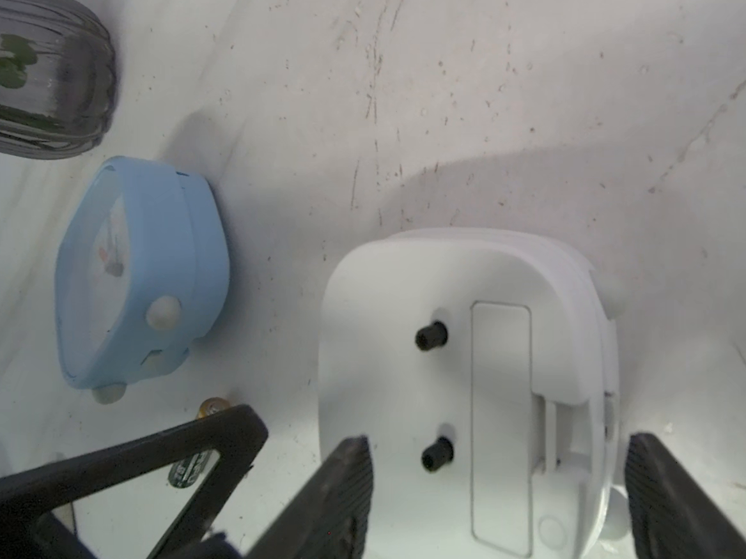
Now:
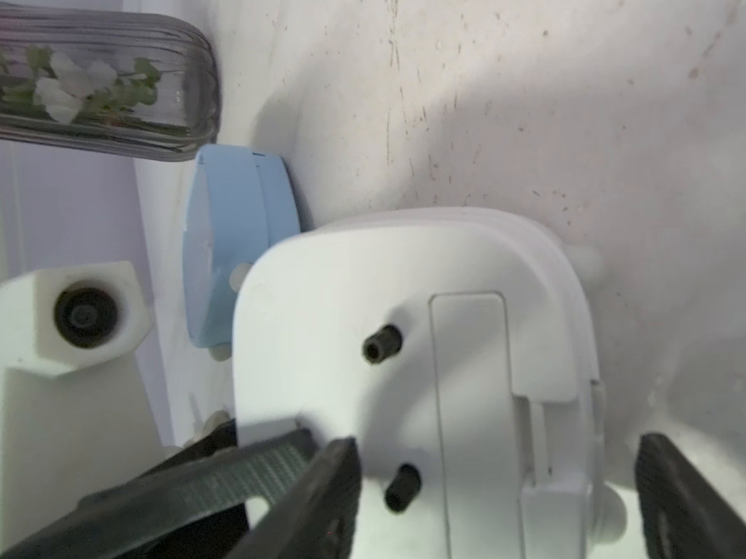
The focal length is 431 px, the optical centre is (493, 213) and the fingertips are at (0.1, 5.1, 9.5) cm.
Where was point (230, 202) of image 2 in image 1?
[151, 222]
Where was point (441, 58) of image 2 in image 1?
[425, 125]
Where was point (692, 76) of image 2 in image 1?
[651, 192]
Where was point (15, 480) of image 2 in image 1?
out of view
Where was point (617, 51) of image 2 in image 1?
[593, 159]
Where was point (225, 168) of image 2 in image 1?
[144, 184]
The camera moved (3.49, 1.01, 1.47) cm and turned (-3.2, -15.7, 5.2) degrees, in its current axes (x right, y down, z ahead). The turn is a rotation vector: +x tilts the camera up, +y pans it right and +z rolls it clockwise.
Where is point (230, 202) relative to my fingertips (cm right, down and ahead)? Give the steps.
Same point in image 1: (151, 222)
Lens distortion: small
Without the rotation = (151, 222) rotated by (3.2, 15.7, -5.2) degrees = (313, 220)
Shift in x = 313 - 230 = 83 px
Pixels from centre = 313 - 493 = -180 px
Depth = (focal length * move right - pixels from centre * move ahead) / shift = (431 * 3.49 - (-180) * 1.47) / 83 = (1504.19 - (-264.6)) / 83 = 1768.79 / 83 = 21.3 cm
Right of the camera = (x - centre x) * depth / focal length = (230 - 493) * 21.3 / 431 = -13.0 cm
Down from the camera = (y - centre y) * depth / focal length = (202 - 213) * 21.3 / 431 = -0.5 cm
From the fingertips = (right, down, depth) - fingertips = (-13.0, -0.5, 21.3) - (0.1, 5.1, 9.5) = (-13.1, -5.6, 11.8) cm
Between the fingers? no
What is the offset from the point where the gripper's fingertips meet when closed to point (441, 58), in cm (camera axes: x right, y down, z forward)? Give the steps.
Same point in image 1: (425, 125)
Lens distortion: small
Without the rotation = (425, 125) rotated by (3.2, 15.7, -5.2) degrees = (535, 102)
Shift in x = 535 - 441 = 94 px
Pixels from centre = 535 - 493 = 42 px
Depth = (focal length * move right - pixels from centre * move ahead) / shift = (431 * 3.49 - 42 * 1.47) / 94 = (1504.19 - 61.74) / 94 = 1442.45 / 94 = 15.3 cm
Right of the camera: about -1.9 cm
Down from the camera: about -5.1 cm
From the fingertips = (right, down, depth) - fingertips = (-1.9, -5.1, 15.3) - (0.1, 5.1, 9.5) = (-2.0, -10.2, 5.8) cm
Between the fingers? no
